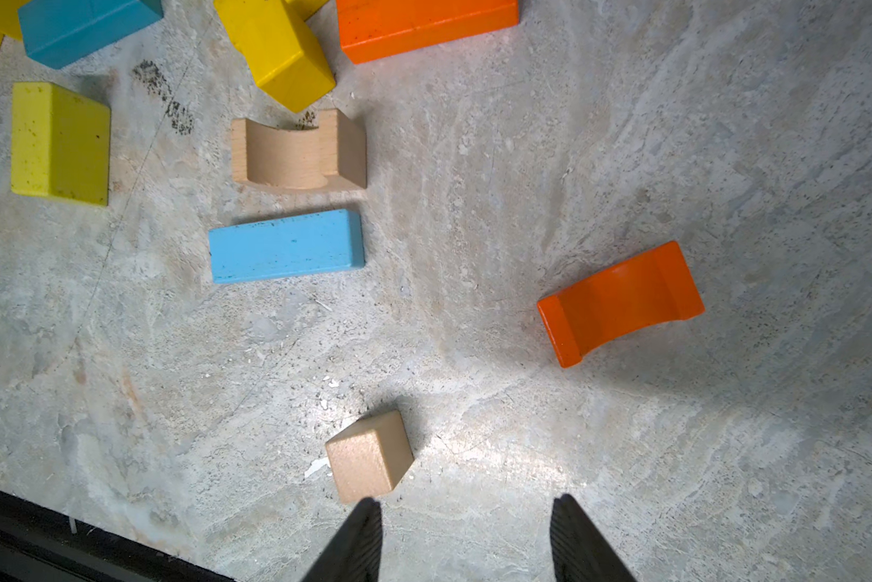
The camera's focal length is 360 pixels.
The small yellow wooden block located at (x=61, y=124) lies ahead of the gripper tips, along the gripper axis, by 6.4 in.
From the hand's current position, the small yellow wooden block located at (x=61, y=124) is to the left.
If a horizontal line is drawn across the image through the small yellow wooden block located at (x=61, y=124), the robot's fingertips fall below it.
